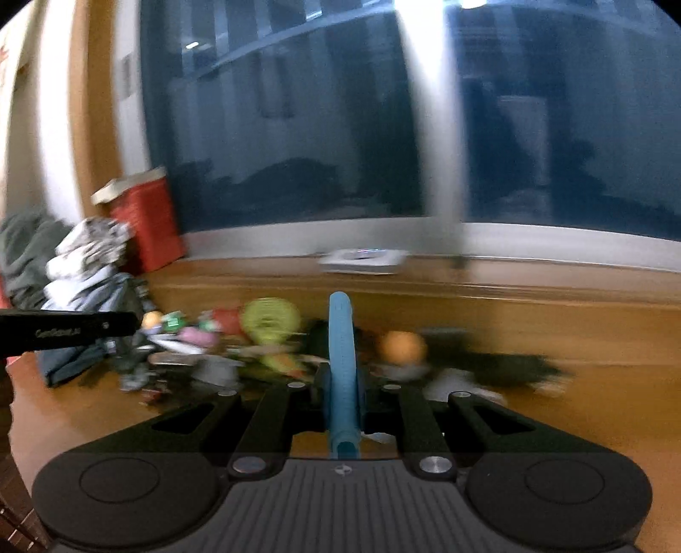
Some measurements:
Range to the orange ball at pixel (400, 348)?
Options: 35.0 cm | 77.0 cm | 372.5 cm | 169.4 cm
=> 35.0 cm
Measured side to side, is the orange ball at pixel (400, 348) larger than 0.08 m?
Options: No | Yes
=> No
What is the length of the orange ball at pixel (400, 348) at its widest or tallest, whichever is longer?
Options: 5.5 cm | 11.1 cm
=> 5.5 cm
